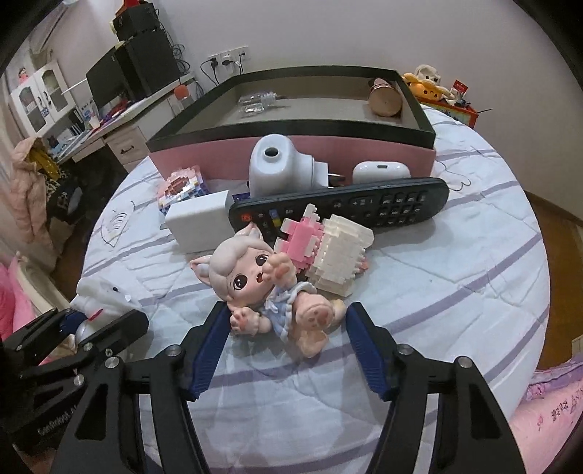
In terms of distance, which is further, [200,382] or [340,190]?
[340,190]

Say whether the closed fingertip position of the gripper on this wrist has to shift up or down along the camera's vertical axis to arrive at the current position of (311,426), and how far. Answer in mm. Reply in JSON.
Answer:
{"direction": "down", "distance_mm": 54}

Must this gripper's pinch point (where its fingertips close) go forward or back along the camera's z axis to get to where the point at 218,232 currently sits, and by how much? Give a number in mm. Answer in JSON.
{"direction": "forward", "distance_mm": 26}

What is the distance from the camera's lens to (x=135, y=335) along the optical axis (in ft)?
0.374

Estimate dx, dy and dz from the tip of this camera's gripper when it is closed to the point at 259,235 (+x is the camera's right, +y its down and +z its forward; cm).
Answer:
(-1.7, -4.5, 0.4)

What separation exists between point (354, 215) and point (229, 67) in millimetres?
1270

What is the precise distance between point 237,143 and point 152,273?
0.431 ft

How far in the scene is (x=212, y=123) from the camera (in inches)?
11.57

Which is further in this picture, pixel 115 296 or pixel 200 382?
pixel 115 296

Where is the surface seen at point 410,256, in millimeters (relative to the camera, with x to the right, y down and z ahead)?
(82, 5, 134)

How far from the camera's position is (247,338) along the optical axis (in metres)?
0.124

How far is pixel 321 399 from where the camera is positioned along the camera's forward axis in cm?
9.7

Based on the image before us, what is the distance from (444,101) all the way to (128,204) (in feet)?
3.630

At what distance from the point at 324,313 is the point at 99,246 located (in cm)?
26.6

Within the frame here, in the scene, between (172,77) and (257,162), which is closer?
(257,162)

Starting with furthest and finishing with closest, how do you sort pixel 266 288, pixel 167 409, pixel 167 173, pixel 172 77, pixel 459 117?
pixel 172 77, pixel 459 117, pixel 167 173, pixel 266 288, pixel 167 409

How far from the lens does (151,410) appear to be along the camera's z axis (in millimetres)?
101

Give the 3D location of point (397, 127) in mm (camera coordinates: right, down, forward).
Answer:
(77, -85, 126)

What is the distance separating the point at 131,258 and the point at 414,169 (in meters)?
0.258

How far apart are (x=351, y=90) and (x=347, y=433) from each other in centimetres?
40.5

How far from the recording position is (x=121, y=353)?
0.362 ft

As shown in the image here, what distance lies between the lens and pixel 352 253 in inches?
4.67

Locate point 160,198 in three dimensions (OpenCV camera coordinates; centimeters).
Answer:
(-12.2, -5.0, 18.7)

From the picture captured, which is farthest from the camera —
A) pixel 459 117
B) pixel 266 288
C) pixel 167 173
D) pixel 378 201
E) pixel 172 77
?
pixel 172 77

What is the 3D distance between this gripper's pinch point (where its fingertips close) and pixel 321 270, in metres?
0.033

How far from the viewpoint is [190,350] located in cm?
7.6

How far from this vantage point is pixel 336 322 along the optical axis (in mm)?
114
